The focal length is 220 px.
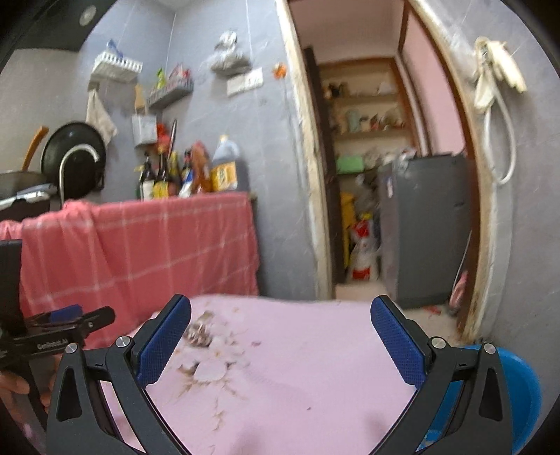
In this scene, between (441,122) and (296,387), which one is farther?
(441,122)

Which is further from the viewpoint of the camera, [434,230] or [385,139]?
[385,139]

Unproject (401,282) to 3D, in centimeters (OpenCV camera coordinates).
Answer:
(67.8, 26.9, 101.9)

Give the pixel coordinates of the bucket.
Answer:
(518, 392)

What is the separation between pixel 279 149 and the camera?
0.762 metres

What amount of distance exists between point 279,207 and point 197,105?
64.8 cm

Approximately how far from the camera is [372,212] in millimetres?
1599

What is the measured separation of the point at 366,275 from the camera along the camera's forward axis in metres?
1.563

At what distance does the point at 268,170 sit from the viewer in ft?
2.593

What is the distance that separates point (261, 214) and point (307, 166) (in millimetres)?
253

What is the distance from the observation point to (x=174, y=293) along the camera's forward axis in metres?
0.448

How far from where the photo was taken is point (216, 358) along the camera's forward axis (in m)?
0.248

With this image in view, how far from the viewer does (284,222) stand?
808 mm

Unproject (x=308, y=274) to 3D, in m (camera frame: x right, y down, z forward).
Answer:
(0.119, 0.160, 0.815)

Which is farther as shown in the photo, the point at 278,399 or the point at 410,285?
the point at 410,285

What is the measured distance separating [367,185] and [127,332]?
1.706 metres

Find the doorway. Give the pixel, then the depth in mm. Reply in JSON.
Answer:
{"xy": [378, 175], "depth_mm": 1297}

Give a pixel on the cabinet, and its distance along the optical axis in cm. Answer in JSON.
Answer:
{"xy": [425, 231], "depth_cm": 92.7}

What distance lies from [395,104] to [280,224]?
1.852 metres

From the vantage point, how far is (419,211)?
36.44 inches
